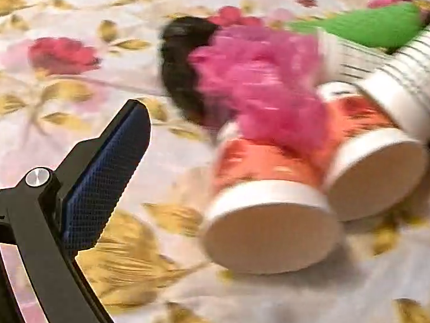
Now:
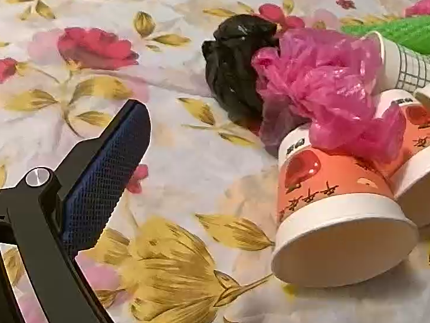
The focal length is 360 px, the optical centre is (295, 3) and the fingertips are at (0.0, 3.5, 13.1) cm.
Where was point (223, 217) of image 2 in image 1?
[169, 205]
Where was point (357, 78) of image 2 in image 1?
[278, 71]
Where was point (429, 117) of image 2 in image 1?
[364, 108]
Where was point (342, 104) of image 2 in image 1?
[262, 96]
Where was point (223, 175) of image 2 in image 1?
[172, 167]
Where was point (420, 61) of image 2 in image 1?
[365, 54]
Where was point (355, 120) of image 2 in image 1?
[273, 111]
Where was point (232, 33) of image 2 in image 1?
[171, 33]
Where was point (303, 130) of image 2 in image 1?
[233, 122]
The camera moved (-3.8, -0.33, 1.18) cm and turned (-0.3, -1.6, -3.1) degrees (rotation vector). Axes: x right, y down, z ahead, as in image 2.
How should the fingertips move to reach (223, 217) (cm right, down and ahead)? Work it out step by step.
Match in image 1: (169, 205)
Lens distortion: too large to triangulate
Estimated depth: about 18.0 cm
Right of the camera: about -4.1 cm
Down from the camera: about 12.4 cm
Offset = (right, down, depth) - fingertips = (-4.1, 12.4, 18.0) - (0.0, 3.5, 13.1) = (-4.1, 8.9, 4.9) cm
Between the fingers? no
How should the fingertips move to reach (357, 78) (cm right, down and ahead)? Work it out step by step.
Match in image 1: (278, 71)
Lens distortion: small
Without the rotation = (278, 71) rotated by (0.3, 1.6, 3.1) degrees = (284, 68)
Disparity in x = 284 - 357 = -73 px
Pixels from centre = 284 - 295 = -11 px
Depth = (focal length * move right - pixels from centre * move ahead) / disparity = (360 * (-3.8) - (-11) * 1.18) / (-73) = (-1368 - (-12.98)) / (-73) = -1355.02 / (-73) = 18.6 cm
Right of the camera: about 3.3 cm
Down from the camera: about 4.0 cm
Offset = (right, down, depth) - fingertips = (3.3, 4.0, 18.6) - (0.0, 3.5, 13.1) = (3.3, 0.5, 5.5) cm
Between the fingers? no
